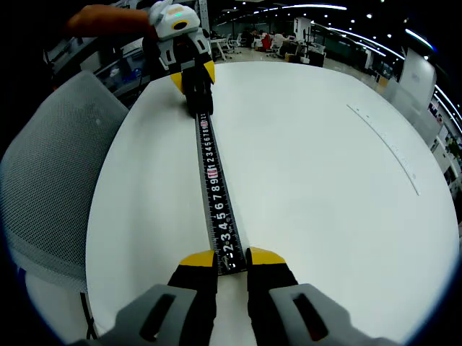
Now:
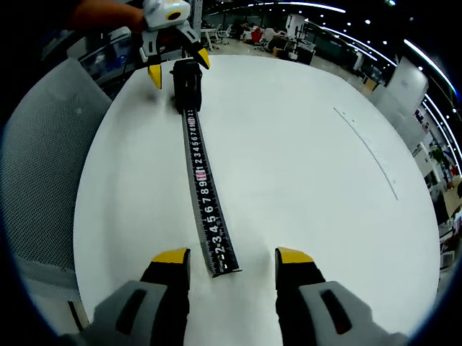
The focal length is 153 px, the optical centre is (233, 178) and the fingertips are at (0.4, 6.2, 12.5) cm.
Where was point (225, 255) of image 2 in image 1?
[234, 253]
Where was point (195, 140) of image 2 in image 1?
[207, 141]
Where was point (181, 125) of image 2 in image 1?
[194, 128]
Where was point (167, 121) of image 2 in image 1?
[182, 126]
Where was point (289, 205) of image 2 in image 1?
[307, 204]
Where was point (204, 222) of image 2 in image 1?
[213, 219]
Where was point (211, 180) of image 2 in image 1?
[222, 177]
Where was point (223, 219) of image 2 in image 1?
[233, 216]
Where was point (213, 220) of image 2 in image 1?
[223, 217]
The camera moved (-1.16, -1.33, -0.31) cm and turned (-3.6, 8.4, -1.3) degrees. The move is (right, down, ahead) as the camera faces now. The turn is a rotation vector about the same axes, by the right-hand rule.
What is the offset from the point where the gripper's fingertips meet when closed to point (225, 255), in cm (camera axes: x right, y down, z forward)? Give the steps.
Match in image 1: (234, 253)
Lens distortion: small
Corrected for the turn = (234, 253) rotated by (3.6, -8.4, 1.3) degrees = (210, 242)
Shift in x = 210 - 225 = -15 px
Pixels from centre = 210 - 233 = -23 px
Depth = (focal length × move right - pixels from centre × move ahead) / shift = (153 × (-1.16) - (-23) × (-0.31)) / (-15) = (-177.48 - 7.13) / (-15) = -184.61 / (-15) = 12.3 cm
Right of the camera ≈ -0.7 cm
Down from the camera ≈ 6.8 cm
Offset = (right, down, depth) - fingertips = (-0.7, 6.8, 12.3) - (0.4, 6.2, 12.5) = (-1.1, 0.6, -0.2) cm
Between the fingers? yes
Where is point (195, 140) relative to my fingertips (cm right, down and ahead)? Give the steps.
Match in image 1: (207, 141)
Lens distortion: too large to triangulate
Estimated depth ≈ 19.1 cm
Right of the camera ≈ -5.0 cm
Down from the camera ≈ -4.9 cm
Offset = (right, down, depth) - fingertips = (-5.0, -4.9, 19.1) - (0.4, 6.2, 12.5) = (-5.4, -11.1, 6.6) cm
Between the fingers? no
